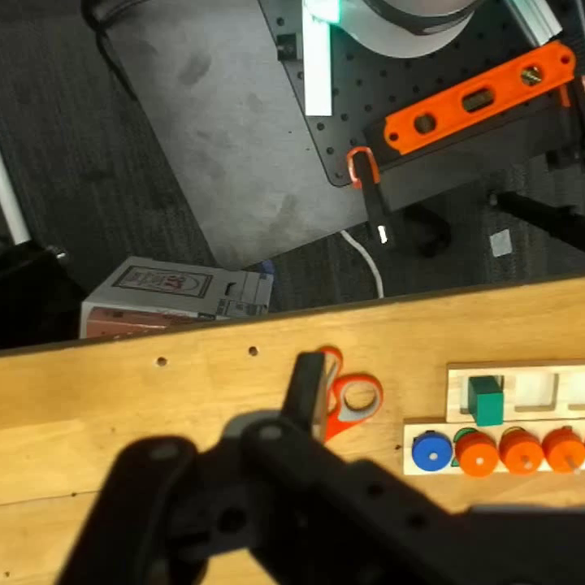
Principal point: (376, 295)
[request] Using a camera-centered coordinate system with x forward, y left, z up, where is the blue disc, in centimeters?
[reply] (54.4, -5.2, -13.7)
